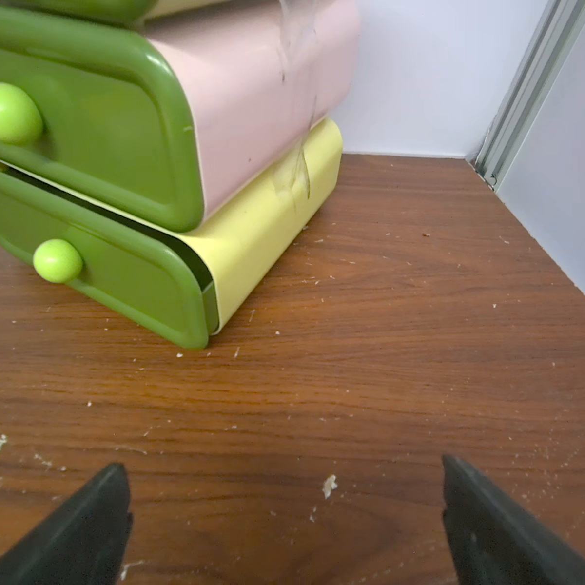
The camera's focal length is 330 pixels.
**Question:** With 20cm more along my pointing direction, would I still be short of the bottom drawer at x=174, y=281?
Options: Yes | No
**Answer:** No

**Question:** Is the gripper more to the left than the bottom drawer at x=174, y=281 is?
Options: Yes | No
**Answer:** No

